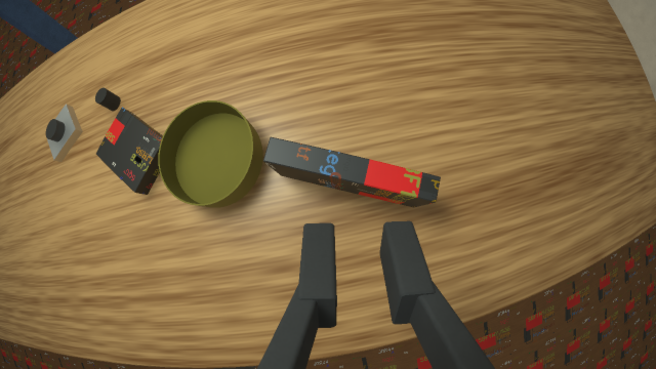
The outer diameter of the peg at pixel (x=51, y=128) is 0.030 m.
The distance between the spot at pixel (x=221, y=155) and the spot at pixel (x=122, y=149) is 0.124 m.
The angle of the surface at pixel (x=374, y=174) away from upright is 90 deg.
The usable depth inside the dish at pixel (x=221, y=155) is 0.033 m.
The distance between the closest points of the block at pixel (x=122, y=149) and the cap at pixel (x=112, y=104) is 0.032 m.
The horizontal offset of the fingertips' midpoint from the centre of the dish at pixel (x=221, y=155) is 0.153 m.
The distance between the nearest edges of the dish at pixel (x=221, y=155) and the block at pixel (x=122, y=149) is 0.005 m.
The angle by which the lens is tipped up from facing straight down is 8 deg.
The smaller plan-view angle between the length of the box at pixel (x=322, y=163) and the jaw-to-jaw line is 15 deg.
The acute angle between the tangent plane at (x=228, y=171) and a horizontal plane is 0 deg.
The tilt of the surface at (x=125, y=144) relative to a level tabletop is 0 deg.
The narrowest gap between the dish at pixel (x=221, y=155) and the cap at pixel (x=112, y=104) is 0.124 m.
